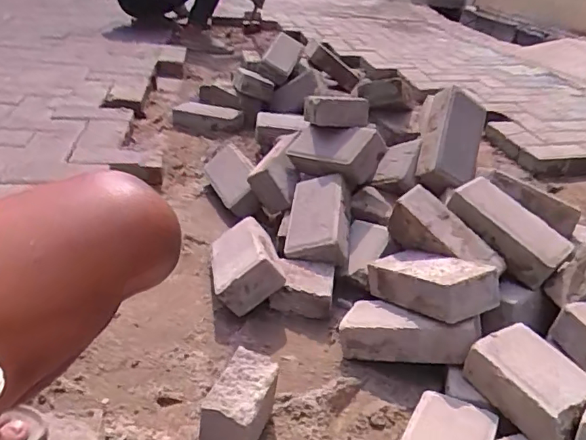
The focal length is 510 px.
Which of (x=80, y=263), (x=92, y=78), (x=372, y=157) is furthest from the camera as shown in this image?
(x=92, y=78)

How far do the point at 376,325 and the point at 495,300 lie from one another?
0.602 feet

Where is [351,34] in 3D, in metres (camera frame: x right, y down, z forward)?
(0.309, -0.970, 2.686)

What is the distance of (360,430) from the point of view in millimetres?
708

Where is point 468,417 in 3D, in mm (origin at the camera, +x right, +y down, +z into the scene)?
(233, 264, 664)

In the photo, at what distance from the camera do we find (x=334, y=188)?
992mm

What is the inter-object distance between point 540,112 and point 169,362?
153.4 cm

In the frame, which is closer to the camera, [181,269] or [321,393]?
[321,393]

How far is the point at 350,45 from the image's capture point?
8.544 ft

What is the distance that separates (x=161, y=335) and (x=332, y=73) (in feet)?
4.25

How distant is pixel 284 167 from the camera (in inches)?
46.28

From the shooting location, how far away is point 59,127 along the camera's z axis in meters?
1.41

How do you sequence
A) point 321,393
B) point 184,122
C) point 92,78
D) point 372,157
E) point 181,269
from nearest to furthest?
1. point 321,393
2. point 181,269
3. point 372,157
4. point 184,122
5. point 92,78

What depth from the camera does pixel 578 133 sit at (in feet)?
5.17

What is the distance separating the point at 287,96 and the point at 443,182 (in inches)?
29.98

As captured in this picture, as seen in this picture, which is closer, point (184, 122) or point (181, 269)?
point (181, 269)

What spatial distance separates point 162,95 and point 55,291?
5.356 feet

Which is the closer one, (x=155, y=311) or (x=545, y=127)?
(x=155, y=311)

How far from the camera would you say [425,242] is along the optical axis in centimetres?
88.0

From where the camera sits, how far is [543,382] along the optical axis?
639 millimetres

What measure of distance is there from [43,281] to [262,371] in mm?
367

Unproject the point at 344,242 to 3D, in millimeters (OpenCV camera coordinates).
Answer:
(100, 43, 975)

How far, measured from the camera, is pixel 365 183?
110.6cm
